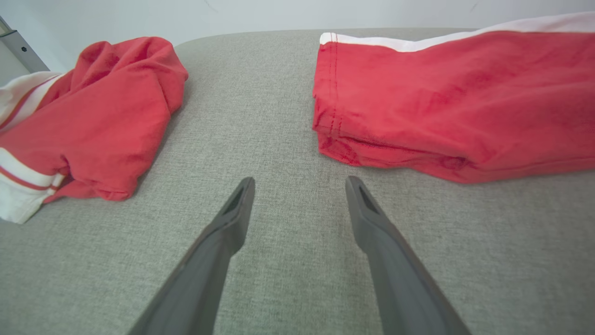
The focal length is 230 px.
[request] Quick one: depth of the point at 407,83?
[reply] 0.177 m
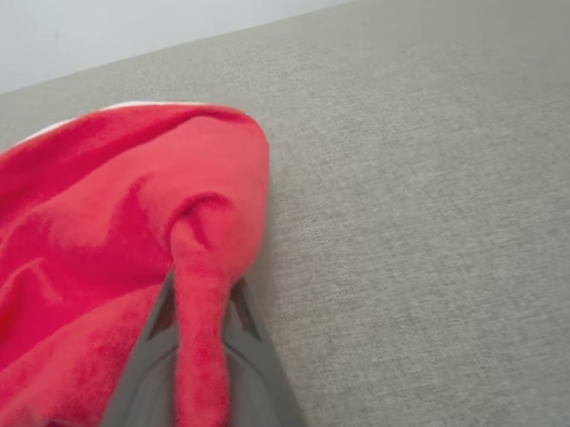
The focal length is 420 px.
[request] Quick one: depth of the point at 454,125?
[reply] 0.235 m
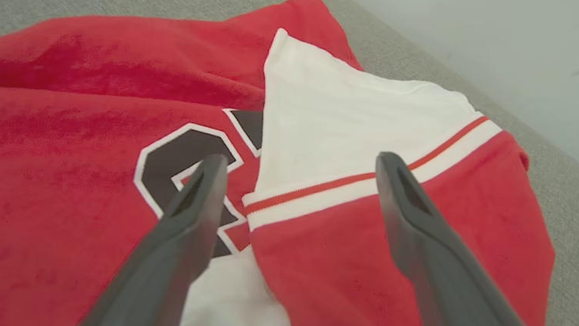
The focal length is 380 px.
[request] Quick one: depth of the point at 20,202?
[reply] 0.155 m
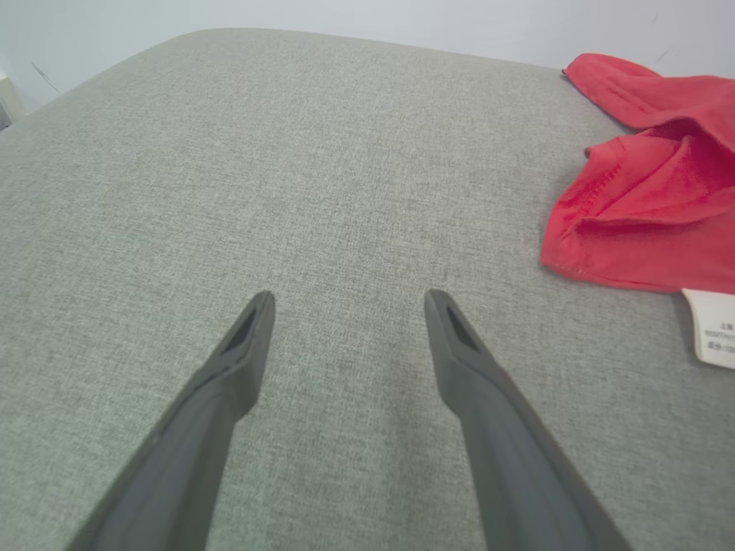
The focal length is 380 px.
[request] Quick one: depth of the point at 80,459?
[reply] 0.116 m
